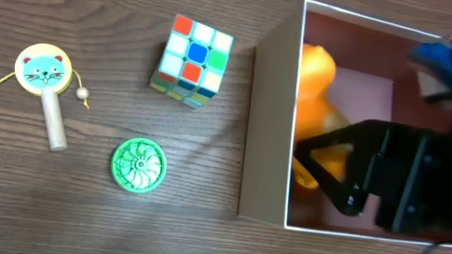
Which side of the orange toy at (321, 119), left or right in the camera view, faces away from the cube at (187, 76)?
right

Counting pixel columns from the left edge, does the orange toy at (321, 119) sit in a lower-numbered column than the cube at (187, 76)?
no

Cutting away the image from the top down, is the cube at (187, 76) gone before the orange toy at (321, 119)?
yes

